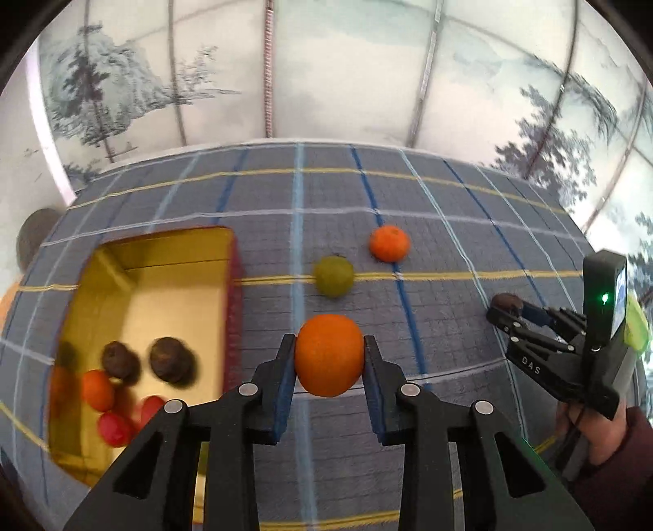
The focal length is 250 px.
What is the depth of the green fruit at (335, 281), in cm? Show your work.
Actual size ≈ 3.7 cm
Edges: (330, 255), (339, 297)
Size in pixels = √((339 − 330)² + (297 − 255)²) = 43 px
Distance from the camera = focal length × actual size ÷ size in pixels = 250 × 3.7 ÷ 43 = 21.5 cm
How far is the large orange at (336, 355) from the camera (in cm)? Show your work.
Actual size ≈ 3.0 cm
Edges: (294, 355), (363, 355)
Size in pixels = 363 − 294 = 69 px
Distance from the camera = focal length × actual size ÷ size in pixels = 250 × 3.0 ÷ 69 = 10.9 cm
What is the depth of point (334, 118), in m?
0.702
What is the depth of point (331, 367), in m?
0.099
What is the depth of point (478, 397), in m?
0.175
